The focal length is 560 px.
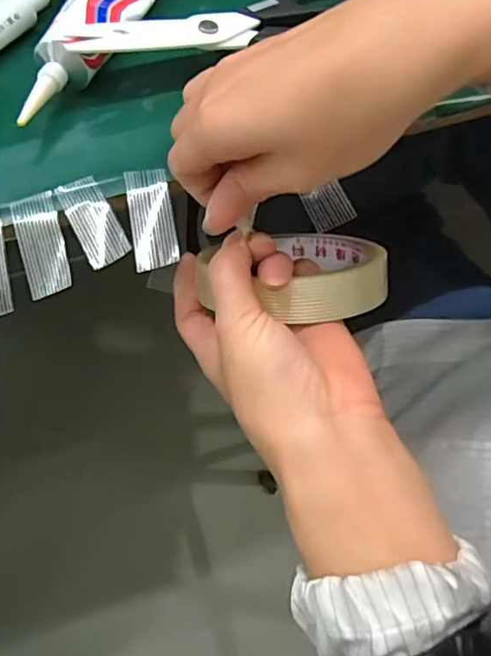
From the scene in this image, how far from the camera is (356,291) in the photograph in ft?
0.848

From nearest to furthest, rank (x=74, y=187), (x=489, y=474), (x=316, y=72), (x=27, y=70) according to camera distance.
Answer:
(x=316, y=72) < (x=74, y=187) < (x=27, y=70) < (x=489, y=474)

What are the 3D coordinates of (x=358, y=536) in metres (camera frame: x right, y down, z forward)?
(0.037, 0.069, 0.214)

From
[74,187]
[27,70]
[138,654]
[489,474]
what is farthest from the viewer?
[138,654]

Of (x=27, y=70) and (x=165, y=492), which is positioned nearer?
(x=27, y=70)

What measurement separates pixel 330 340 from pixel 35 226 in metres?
0.142

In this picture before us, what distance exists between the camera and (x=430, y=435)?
15.94 inches

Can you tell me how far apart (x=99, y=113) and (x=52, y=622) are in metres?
0.812

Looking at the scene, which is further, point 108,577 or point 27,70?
point 108,577

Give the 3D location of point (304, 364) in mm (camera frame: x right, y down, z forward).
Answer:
(21, 12, 223)

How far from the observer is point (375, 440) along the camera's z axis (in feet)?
0.732

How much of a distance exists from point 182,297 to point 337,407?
4.36 inches

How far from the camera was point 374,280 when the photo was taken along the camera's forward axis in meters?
0.262

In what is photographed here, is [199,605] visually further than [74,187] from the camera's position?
Yes

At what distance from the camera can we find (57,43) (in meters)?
0.254

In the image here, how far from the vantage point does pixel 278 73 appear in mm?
180

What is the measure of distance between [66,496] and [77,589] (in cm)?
12.6

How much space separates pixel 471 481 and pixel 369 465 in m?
0.193

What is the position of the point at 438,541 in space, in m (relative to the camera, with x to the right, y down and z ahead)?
(0.065, 0.070, 0.220)

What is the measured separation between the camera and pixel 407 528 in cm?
21.8

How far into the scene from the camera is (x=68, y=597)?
0.875 meters

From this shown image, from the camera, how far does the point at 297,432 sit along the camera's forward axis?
0.704 feet

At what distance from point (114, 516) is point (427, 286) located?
0.644 metres
